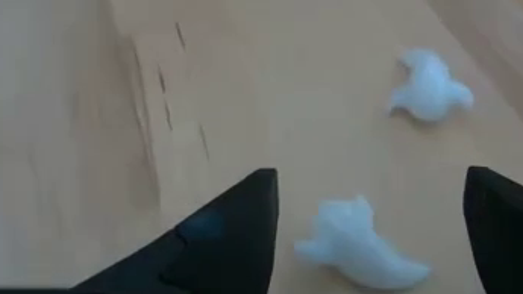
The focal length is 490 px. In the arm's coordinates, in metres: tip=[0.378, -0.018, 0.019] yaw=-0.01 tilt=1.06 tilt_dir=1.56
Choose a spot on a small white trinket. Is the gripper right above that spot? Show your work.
Small white trinket: pixel (346, 246)
Spot straight below the gripper: (365, 240)
Offset right in the image ≈ -0.005 m
Offset up in the image ≈ -0.002 m
Image right, in the arm's axes = (cos(yaw), sin(yaw)) = (cos(-0.01), sin(-0.01)) = (1.000, -0.010)
Image up, in the arm's axes = (-sin(yaw), cos(yaw)) = (0.010, 1.000)
Move = offset right × image right + offset up × image up = -0.005 × (1.000, -0.010) + (-0.002) × (0.010, 1.000) = (-0.005, -0.002) m
Target = tip + move = (0.378, -0.018) + (-0.005, -0.002) = (0.373, -0.020) m
Length of the move = √((-0.005)² + (-0.002)²) = 0.005 m
Lined up (within 0.02 m)? 0.005 < 0.02, so yes
